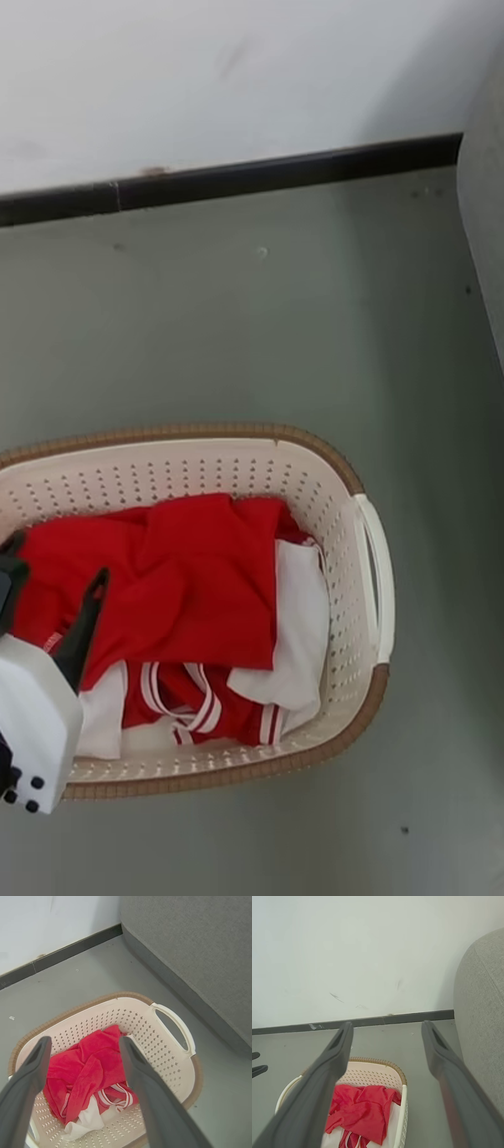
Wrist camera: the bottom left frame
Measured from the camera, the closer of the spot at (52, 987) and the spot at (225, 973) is the spot at (225, 973).
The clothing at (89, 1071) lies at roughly 35.2 cm from the camera.
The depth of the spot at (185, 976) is 40.5 cm.
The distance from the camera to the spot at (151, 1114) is 6.7 cm.
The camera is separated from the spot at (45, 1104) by 30.9 cm.
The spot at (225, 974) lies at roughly 33.7 cm from the camera.
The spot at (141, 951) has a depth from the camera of 48.7 cm.
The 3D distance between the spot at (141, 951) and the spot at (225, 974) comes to 22.7 cm.
